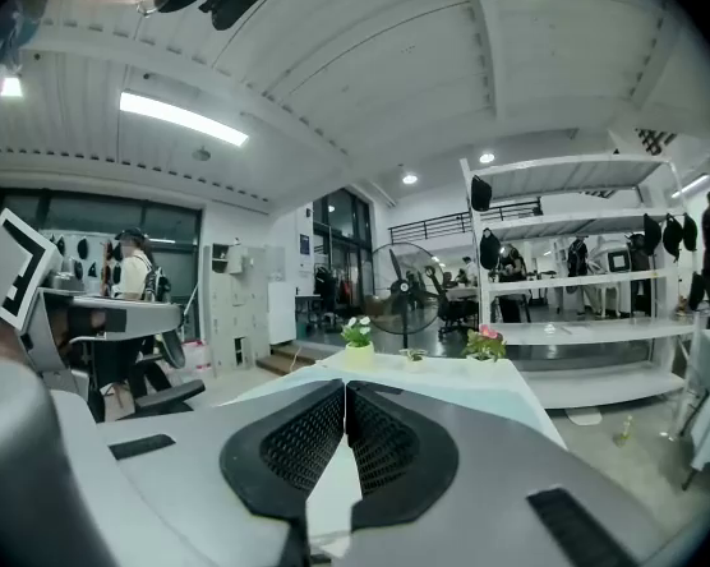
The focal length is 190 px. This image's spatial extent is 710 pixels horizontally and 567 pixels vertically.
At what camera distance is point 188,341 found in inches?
81.76

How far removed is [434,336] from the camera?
2838 mm

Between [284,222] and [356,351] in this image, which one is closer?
[356,351]

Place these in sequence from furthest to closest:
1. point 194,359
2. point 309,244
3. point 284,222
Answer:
point 309,244 > point 284,222 > point 194,359

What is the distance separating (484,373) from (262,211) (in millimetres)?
3833

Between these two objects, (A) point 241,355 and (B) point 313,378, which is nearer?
(B) point 313,378

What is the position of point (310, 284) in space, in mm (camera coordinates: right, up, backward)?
(-986, -14, -4241)

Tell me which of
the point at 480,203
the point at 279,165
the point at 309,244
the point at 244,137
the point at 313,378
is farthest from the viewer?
the point at 309,244

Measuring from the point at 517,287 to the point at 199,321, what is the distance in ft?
12.27

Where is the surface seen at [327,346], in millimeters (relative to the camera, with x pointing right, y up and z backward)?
(-402, -935, -2744)

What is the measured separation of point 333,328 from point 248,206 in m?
2.90

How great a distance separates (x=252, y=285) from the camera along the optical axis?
8.755 feet

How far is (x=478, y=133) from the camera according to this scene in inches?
63.01

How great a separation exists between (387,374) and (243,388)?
80.91 inches

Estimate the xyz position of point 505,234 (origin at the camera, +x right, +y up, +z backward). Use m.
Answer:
(1.196, 0.394, -1.307)

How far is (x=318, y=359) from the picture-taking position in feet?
7.86

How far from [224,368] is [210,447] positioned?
294.5 centimetres

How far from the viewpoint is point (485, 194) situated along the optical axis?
44.71 inches

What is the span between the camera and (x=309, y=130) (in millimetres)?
1797

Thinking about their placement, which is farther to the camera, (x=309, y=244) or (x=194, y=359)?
(x=309, y=244)

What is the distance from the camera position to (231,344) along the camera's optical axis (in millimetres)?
2311

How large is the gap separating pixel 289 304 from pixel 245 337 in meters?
0.93

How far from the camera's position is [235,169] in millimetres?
2245
